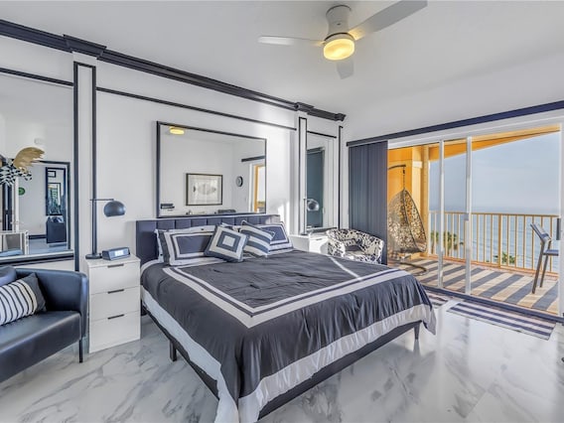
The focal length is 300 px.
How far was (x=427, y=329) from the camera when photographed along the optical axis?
2722 mm

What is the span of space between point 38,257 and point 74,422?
63.6 inches

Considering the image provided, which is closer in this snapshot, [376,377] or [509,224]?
[376,377]

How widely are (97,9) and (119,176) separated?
4.77 ft

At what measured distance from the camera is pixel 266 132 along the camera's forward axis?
432cm

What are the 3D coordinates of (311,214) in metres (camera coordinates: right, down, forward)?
(0.47, 0.06, 4.96)

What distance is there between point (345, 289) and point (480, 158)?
3414 millimetres

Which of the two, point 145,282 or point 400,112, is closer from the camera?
point 145,282

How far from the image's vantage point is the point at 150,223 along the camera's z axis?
126 inches

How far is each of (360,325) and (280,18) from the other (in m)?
2.45

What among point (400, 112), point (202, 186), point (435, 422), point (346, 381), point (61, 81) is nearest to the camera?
point (435, 422)

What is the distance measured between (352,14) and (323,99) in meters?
2.05

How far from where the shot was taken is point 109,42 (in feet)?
9.06

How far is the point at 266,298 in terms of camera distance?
194 cm

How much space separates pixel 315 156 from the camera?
196 inches

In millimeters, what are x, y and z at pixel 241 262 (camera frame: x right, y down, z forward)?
(-413, 520, 3026)

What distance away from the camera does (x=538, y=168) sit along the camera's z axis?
404 cm

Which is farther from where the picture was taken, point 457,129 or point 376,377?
point 457,129

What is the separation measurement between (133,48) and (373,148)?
3574 mm

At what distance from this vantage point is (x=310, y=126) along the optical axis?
16.0ft

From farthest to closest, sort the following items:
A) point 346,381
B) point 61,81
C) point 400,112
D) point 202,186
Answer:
point 400,112 → point 202,186 → point 61,81 → point 346,381

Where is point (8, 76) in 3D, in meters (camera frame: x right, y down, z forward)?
(-2.36, -1.16, 2.48)

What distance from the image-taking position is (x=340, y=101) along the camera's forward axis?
455 cm
